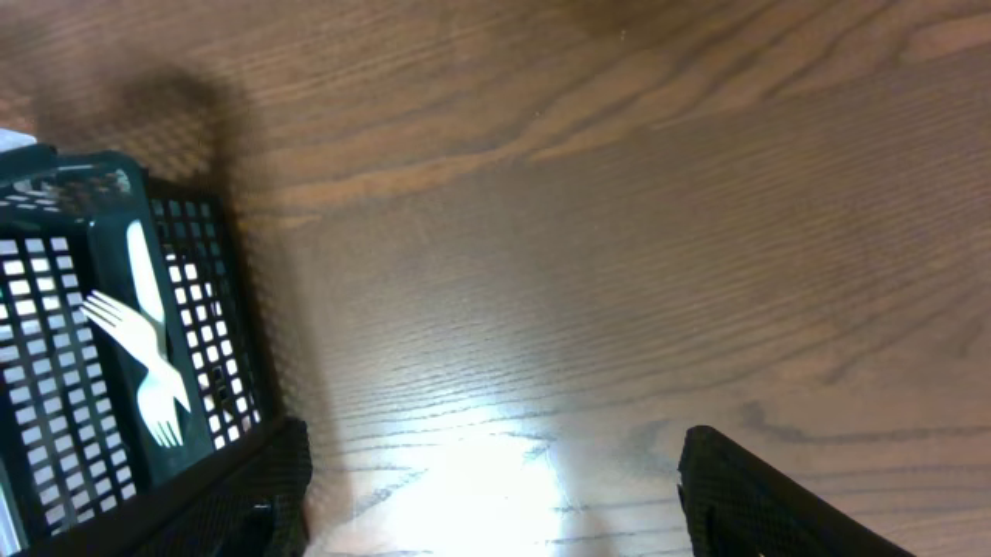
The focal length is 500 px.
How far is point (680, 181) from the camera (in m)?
0.306
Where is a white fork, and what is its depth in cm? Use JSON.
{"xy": [115, 317], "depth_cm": 33.1}
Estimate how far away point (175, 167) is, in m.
0.336
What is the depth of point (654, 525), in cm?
33.1
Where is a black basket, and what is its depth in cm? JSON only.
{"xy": [84, 458], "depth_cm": 31.4}
